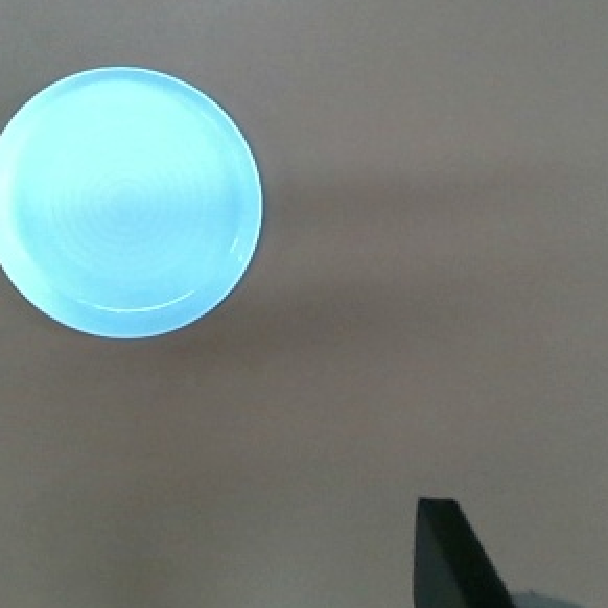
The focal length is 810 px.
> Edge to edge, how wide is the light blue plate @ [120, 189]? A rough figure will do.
approx. 18cm
